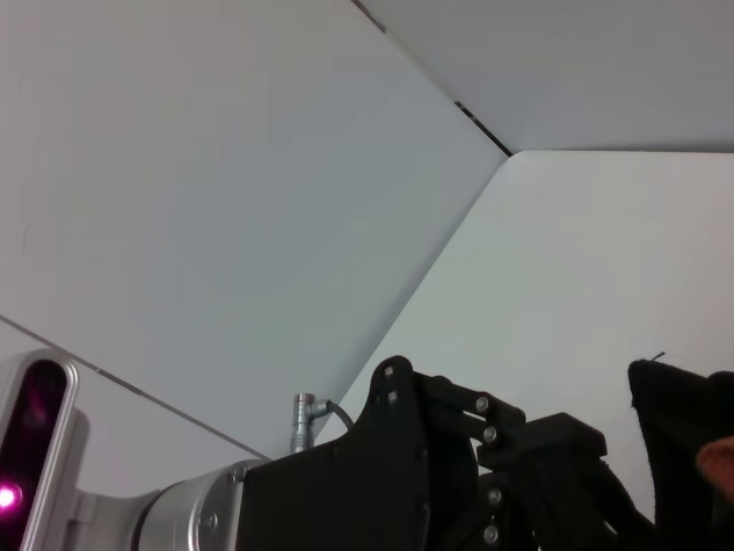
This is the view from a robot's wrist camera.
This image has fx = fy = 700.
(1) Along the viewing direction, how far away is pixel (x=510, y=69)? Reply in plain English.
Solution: The z-distance from the camera to pixel (x=510, y=69) is 608 mm.
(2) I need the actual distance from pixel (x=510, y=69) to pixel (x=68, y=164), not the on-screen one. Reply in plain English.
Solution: The 3D distance between pixel (x=510, y=69) and pixel (x=68, y=164) comes to 372 mm.
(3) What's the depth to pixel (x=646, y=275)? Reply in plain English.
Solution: Pixel (x=646, y=275) has a depth from the camera of 499 mm.
